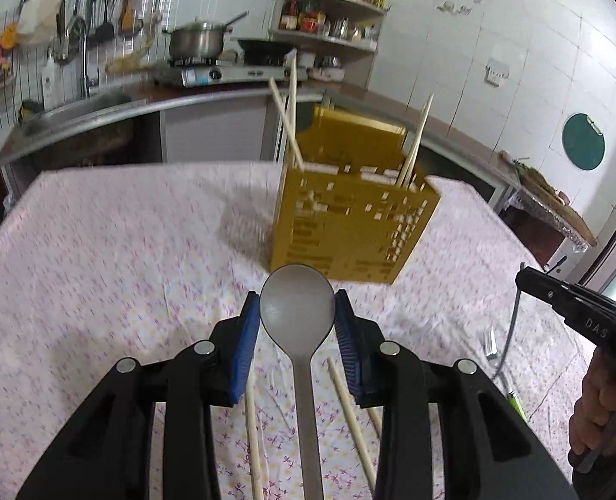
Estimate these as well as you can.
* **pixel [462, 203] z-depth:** 21.1 inches.
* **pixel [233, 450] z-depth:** 6.1 inches.
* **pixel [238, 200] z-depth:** 14.4 inches.
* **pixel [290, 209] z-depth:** 9.2 inches.
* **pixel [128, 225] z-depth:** 11.2 inches.
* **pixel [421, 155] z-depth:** 44.6 inches.
